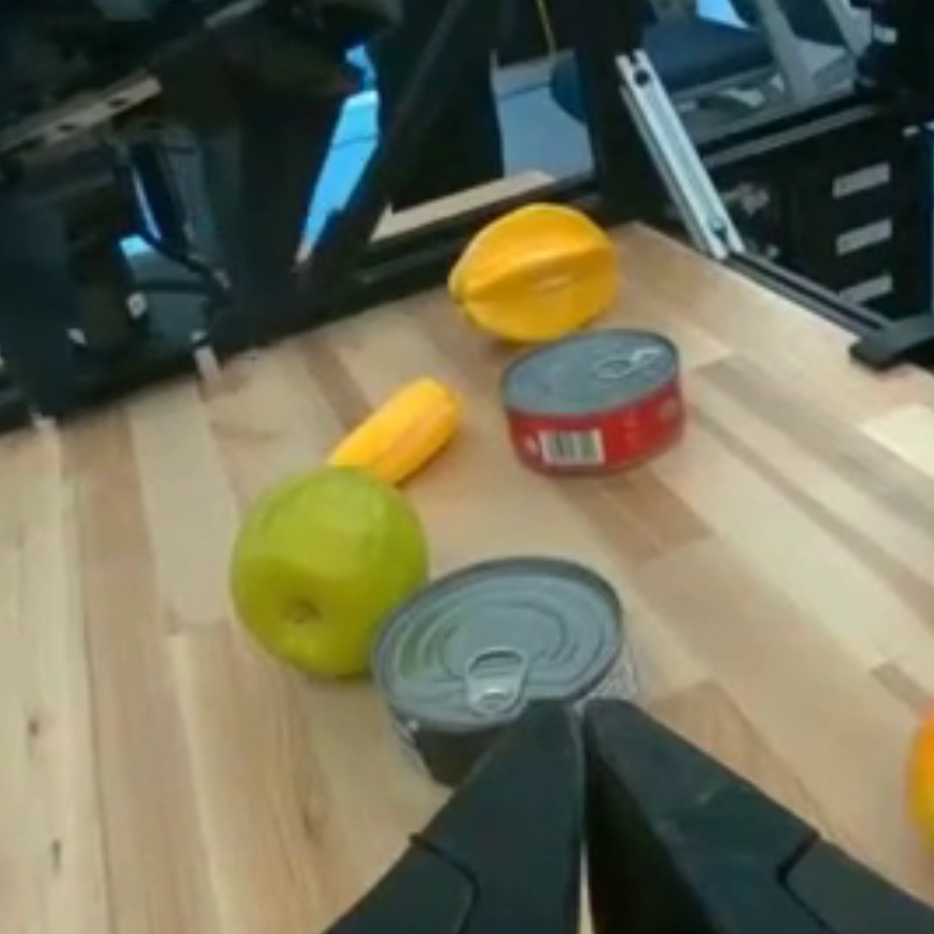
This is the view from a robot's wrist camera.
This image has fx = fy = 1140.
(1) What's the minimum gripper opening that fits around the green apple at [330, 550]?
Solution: It's about 0.060 m across.
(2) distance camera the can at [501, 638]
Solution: 0.381 m or so.
